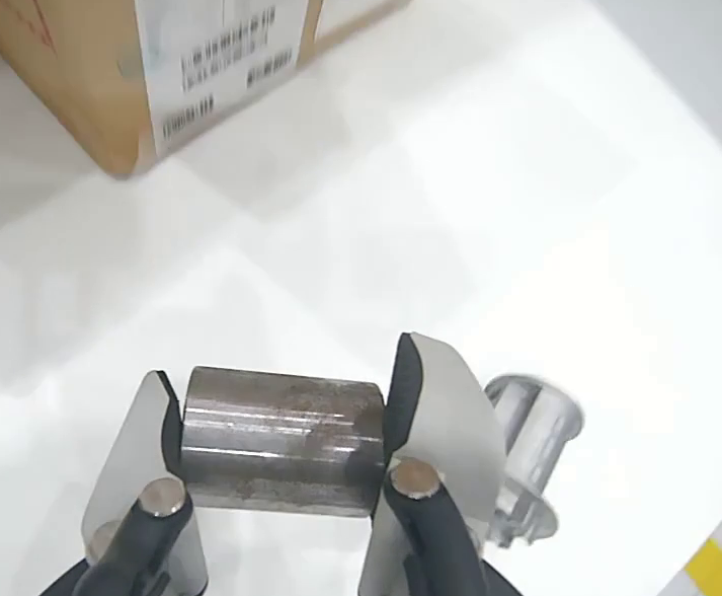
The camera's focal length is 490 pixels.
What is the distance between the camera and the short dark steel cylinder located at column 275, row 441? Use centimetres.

11.0 centimeters.

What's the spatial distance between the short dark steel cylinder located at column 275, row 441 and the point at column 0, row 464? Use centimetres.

15.6 centimeters.

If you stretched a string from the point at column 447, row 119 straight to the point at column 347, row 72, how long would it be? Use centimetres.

6.6 centimeters.

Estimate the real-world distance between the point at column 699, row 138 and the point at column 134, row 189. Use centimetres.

37.8 centimeters.

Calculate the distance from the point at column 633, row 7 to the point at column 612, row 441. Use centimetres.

162.4 centimeters.

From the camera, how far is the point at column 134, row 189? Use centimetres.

24.5 centimeters.

